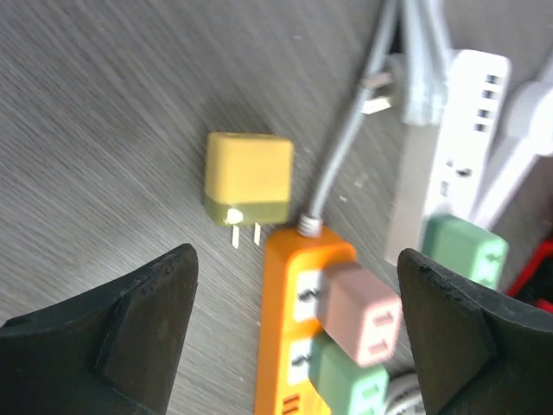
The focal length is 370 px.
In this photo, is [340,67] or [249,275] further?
[249,275]

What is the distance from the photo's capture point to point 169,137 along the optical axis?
19.1 centimetres

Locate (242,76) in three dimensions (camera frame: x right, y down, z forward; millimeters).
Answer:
(-17, -68, 196)

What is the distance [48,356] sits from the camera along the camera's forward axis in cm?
6.5

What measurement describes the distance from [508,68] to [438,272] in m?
0.257

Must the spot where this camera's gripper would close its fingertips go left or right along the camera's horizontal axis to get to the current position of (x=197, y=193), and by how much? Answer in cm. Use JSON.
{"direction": "left", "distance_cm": 5.1}

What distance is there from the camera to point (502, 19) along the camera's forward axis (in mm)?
263

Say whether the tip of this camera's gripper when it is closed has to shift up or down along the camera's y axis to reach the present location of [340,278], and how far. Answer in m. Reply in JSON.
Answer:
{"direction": "down", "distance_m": 0.021}

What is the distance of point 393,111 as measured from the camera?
245 millimetres

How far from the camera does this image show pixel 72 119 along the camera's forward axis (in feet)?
0.562

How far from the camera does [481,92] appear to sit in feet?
0.762

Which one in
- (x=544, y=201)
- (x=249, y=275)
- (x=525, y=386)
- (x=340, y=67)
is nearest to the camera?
(x=525, y=386)

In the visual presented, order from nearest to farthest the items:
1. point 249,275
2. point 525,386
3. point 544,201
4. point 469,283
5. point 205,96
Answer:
point 525,386, point 469,283, point 205,96, point 249,275, point 544,201

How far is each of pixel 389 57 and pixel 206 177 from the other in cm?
12.6

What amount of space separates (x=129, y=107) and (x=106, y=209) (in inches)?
2.01

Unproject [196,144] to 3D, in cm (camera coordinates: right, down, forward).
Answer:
(-4.1, -3.3, 19.8)

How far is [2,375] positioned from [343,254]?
18.6 centimetres

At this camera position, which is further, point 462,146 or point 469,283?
point 462,146

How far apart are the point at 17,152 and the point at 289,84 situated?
133mm

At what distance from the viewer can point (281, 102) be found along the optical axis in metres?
0.209

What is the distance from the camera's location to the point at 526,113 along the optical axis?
0.923 ft

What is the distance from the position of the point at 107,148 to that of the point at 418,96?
0.164 metres

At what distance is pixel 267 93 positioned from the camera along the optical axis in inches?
8.05

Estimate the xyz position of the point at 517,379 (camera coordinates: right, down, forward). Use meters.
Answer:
(0.043, 0.031, 0.063)

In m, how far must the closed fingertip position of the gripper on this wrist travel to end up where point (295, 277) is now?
0.069

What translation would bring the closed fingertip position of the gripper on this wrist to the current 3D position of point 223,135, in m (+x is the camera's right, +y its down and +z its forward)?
(-0.034, -0.054, 0.035)
